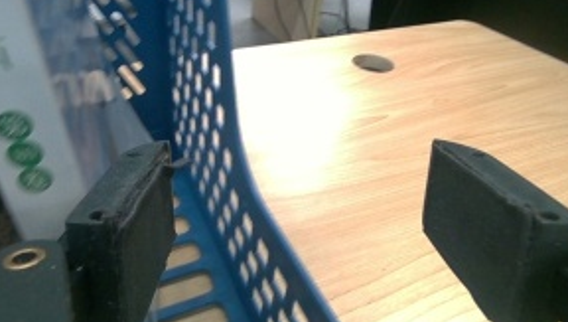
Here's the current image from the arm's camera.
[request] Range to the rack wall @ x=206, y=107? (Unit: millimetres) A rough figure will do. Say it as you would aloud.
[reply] two hundred twenty-five millimetres
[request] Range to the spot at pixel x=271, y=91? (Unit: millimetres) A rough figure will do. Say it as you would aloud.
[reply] four hundred thirty-seven millimetres
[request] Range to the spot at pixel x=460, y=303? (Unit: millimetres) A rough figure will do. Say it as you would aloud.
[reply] two hundred sixty-one millimetres
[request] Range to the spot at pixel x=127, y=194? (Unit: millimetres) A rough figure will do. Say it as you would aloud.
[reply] seventy-four millimetres
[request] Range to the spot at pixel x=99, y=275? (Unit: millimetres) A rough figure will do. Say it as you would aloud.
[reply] sixty-six millimetres
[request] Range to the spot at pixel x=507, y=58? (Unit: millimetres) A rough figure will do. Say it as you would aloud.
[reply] five hundred seventy millimetres
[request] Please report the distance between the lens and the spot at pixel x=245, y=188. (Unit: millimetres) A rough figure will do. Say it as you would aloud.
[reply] one hundred ninety millimetres
